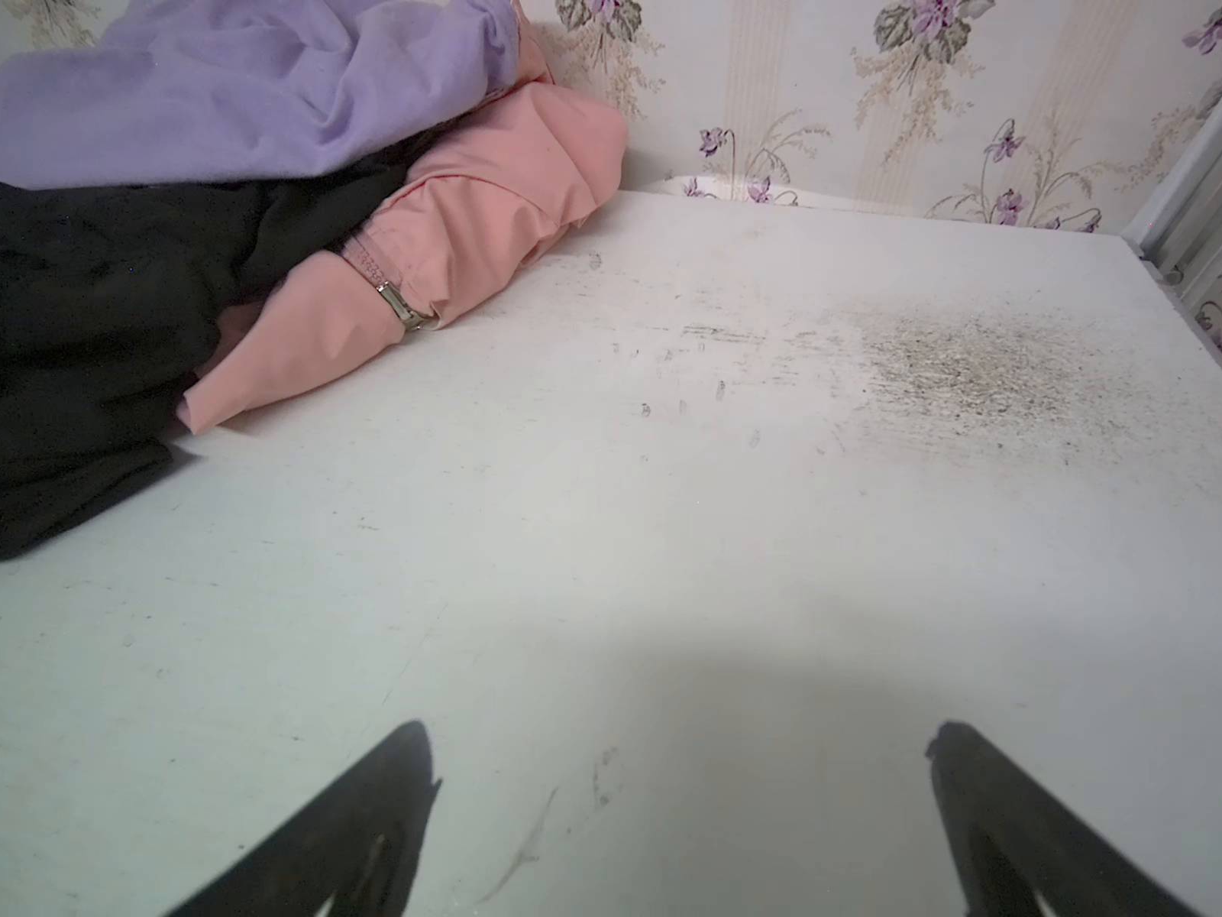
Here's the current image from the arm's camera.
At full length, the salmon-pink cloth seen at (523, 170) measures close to 0.27 metres.
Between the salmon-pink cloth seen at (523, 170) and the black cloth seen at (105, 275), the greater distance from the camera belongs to the salmon-pink cloth.
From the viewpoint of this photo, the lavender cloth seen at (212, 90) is 0.24 metres away.
